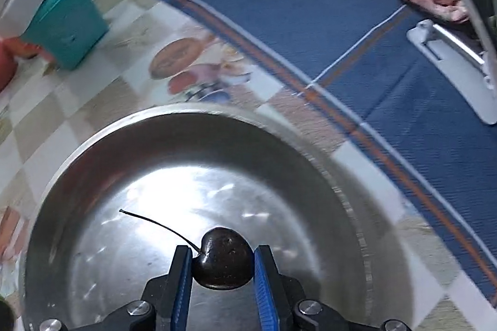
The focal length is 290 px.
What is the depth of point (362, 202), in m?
0.167
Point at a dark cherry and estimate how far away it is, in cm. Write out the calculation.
Position in the image: (224, 263)
Edges: (222, 227), (222, 289)
Size in the image = 289 - 227 = 62 px
True size ≈ 2.7 cm
Distance = focal length · true size / size in the image = 290 · 2.7 / 62 = 12.6 cm
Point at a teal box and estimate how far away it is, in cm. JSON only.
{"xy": [68, 23], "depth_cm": 22.9}
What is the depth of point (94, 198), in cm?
20.3
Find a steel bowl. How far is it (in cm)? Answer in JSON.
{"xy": [196, 167], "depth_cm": 19.8}
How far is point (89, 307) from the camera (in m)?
0.185
